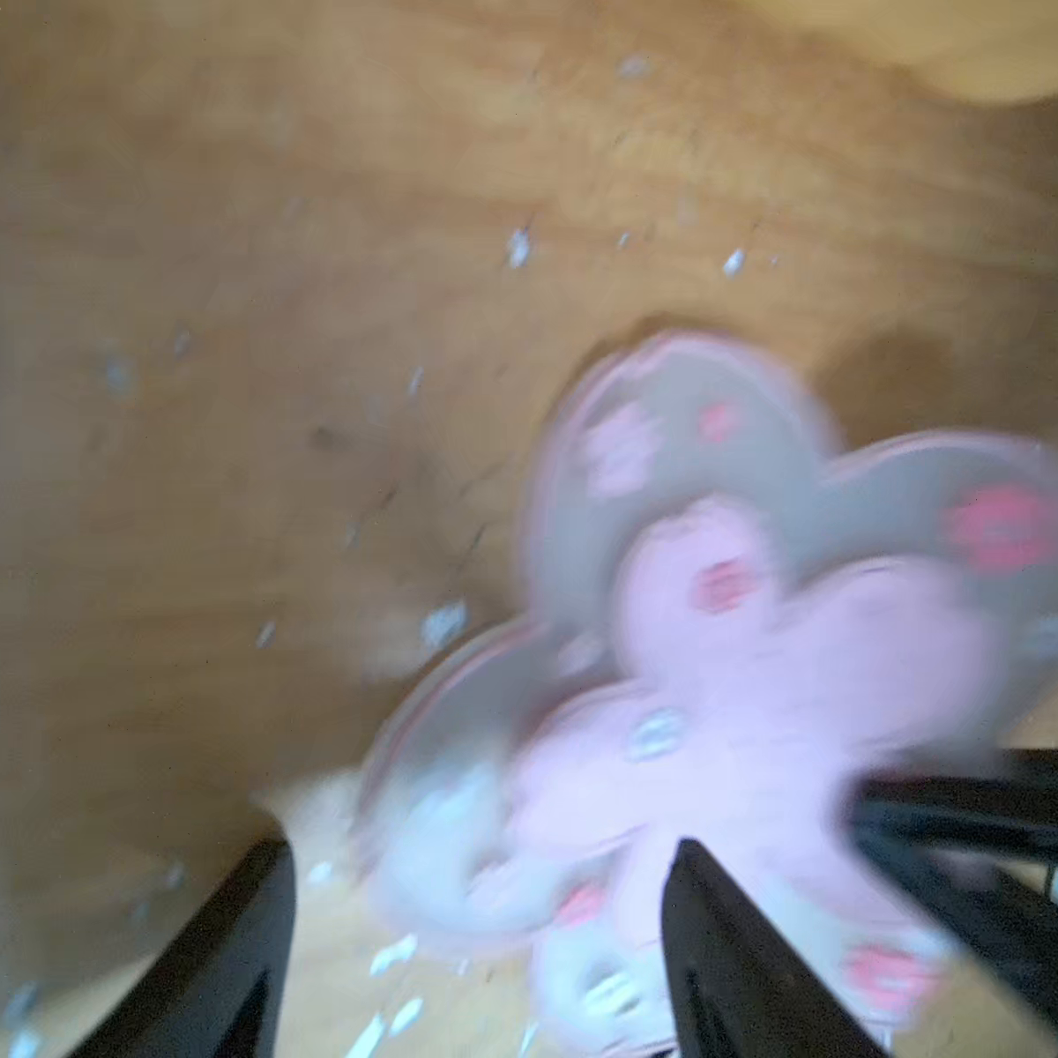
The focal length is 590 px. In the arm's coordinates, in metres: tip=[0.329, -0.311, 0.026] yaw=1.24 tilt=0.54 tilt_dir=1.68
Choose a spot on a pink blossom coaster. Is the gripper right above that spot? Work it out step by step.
Pink blossom coaster: pixel (800, 614)
Spot straight below the gripper: (424, 821)
Offset right in the picture ≈ 0.089 m
Offset up in the picture ≈ 0.022 m
Picture right, in the arm's axes = (cos(yaw), sin(yaw)) = (cos(1.24), sin(1.24)) = (0.325, 0.946)
Picture up, in the arm's axes = (-sin(yaw), cos(yaw)) = (-0.946, 0.325)
Move = offset right × picture right + offset up × picture up = 0.089 × (0.325, 0.946) + 0.022 × (-0.946, 0.325) = (0.008, 0.091) m
Target = tip + move = (0.329, -0.311) + (0.008, 0.091) = (0.337, -0.220) m
Length of the move = √(0.008² + 0.091²) = 0.091 m
Lined up (within 0.02 m)? 0.091 ≥ 0.02, so no
